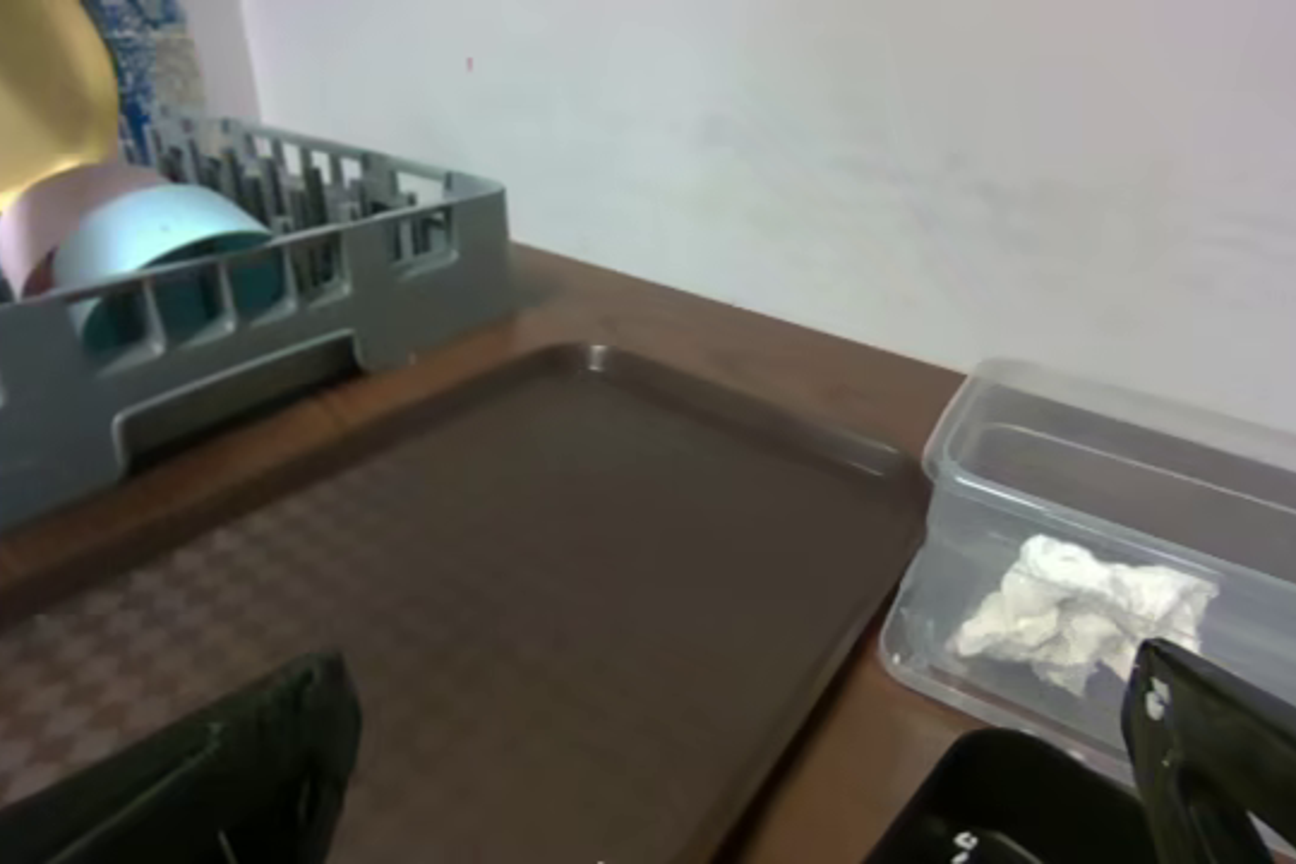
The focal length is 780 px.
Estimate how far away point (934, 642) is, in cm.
32.7
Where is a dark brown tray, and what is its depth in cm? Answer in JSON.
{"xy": [591, 555], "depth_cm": 37.9}
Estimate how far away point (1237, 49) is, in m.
0.450
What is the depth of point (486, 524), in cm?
39.2
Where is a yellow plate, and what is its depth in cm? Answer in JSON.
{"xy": [42, 85], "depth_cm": 49.9}
